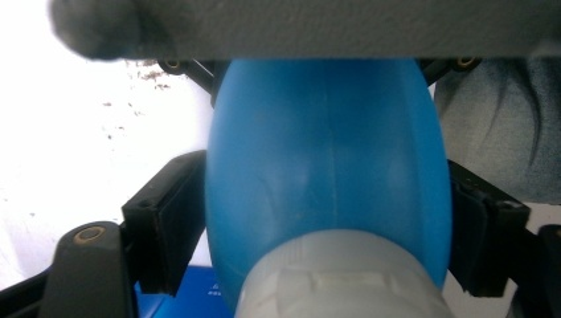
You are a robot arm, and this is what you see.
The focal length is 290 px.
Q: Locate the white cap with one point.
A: column 344, row 284
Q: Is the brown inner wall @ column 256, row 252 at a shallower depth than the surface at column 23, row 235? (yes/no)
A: not in the image
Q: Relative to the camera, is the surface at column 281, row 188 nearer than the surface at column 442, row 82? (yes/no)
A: yes
